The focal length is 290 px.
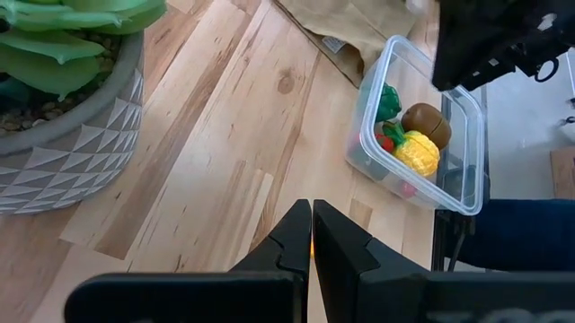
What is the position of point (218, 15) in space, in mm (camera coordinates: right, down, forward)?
(-76, -160, 311)

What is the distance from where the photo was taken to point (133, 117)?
0.531 ft

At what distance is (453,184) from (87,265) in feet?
1.260

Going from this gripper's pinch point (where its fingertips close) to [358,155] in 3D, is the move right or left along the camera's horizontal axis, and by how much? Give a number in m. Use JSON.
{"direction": "right", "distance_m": 0.063}

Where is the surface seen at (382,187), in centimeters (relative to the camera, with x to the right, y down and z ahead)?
(11.3, 2.8, 35.3)

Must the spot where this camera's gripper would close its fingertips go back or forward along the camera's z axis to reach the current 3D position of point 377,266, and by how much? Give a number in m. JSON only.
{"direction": "back", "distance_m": 0.049}

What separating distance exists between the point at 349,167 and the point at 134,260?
231 millimetres

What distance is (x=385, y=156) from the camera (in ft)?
0.900

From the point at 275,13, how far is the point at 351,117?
0.512ft

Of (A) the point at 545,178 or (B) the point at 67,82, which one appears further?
(A) the point at 545,178

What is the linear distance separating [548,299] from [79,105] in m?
0.141

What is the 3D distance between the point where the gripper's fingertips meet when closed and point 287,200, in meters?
0.178

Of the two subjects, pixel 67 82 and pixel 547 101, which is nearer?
pixel 67 82

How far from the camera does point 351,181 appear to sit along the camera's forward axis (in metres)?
0.332

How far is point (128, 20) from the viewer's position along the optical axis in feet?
0.350

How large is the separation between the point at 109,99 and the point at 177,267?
15.2cm

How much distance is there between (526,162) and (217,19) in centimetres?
302.3

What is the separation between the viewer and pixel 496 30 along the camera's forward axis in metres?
0.199

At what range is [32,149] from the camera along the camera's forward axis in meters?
0.104

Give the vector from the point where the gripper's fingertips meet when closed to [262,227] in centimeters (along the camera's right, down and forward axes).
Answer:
(-3.4, 3.9, 15.7)

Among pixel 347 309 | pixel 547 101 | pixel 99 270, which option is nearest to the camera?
pixel 347 309

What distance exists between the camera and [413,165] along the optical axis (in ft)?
1.097

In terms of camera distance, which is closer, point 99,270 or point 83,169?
point 83,169

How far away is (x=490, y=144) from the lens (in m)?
2.268

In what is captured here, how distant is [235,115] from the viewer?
28.6cm

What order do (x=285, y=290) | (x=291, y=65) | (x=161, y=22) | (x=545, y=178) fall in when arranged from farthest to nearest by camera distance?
(x=545, y=178)
(x=291, y=65)
(x=161, y=22)
(x=285, y=290)

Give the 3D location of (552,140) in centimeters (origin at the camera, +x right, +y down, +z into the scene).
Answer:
(261.6, -23.6, 285.8)
